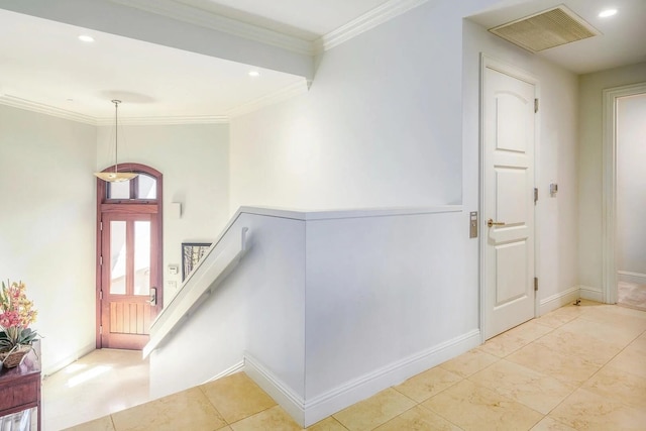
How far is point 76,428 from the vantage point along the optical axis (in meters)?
1.72

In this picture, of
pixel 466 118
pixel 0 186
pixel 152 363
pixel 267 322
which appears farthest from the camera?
pixel 0 186

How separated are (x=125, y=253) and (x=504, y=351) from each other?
5781 mm

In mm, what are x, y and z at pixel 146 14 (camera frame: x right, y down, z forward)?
(-1363, -1554, 2842)

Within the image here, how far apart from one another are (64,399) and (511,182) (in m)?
5.91

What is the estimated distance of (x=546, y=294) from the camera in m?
3.35

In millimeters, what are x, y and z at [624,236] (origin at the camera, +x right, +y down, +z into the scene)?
(4070, 286, 4961)

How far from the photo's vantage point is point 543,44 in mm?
2891

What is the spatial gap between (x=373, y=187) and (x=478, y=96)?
3.52 ft

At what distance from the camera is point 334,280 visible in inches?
70.7

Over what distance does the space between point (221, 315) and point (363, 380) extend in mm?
1154

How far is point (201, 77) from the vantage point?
12.4ft

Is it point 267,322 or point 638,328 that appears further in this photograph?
point 638,328

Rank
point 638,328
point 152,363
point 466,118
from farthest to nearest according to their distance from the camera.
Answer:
point 152,363 → point 638,328 → point 466,118

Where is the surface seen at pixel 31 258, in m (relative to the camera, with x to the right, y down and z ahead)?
(-3.92, 0.58, 4.94)

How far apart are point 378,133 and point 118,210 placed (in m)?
4.79

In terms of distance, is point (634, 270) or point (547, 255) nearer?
point (547, 255)

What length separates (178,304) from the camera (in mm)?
2918

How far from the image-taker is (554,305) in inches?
135

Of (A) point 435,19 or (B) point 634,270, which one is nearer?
(A) point 435,19

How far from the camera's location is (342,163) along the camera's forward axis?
3.53 m

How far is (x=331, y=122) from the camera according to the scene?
3.65 m

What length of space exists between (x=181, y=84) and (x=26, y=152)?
8.44 feet
